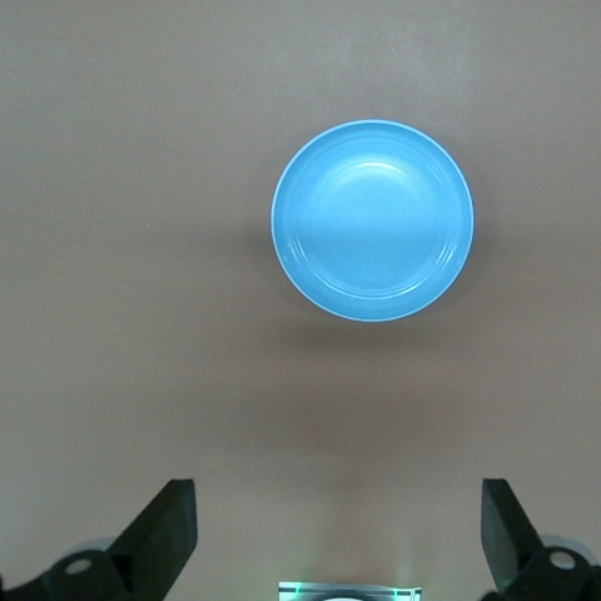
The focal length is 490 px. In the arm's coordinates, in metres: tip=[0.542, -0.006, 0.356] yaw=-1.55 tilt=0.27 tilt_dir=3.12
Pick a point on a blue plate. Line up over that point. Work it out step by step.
Blue plate: at (373, 220)
Going straight down, the gripper lands at: (363, 244)
Gap right in the image ≈ 0.011 m
Gap up in the image ≈ 0.024 m
Image right, in the arm's axes = (cos(yaw), sin(yaw)) = (cos(-1.55), sin(-1.55)) = (0.021, -1.000)
Image up, in the arm's axes = (-sin(yaw), cos(yaw)) = (1.000, 0.021)
Move = gap right × image right + gap up × image up = 0.011 × (0.021, -1.000) + 0.024 × (1.000, 0.021) = (0.024, -0.010) m
New position = tip + move = (0.542, -0.006) + (0.024, -0.010) = (0.566, -0.016) m
Length of the move = √(0.024² + (-0.010)²) = 0.026 m
Lined up before the move (within 0.02 m)? 0.026 ≥ 0.02, so no
